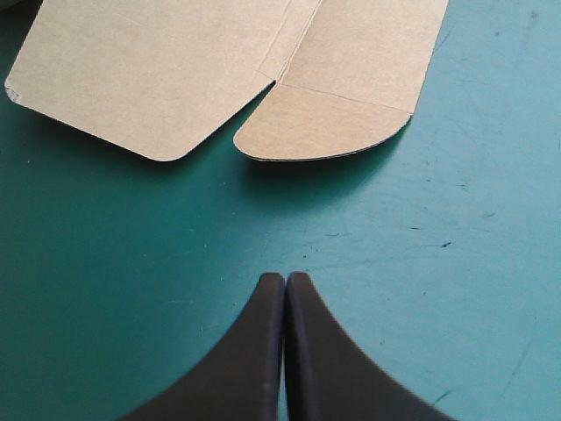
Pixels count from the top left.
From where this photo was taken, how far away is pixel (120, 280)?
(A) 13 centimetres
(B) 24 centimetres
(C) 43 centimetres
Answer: B
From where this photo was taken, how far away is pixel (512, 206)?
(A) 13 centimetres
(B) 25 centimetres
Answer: B
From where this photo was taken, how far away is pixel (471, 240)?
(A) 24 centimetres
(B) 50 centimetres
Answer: A
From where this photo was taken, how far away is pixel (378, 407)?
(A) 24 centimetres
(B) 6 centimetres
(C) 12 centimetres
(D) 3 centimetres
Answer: B
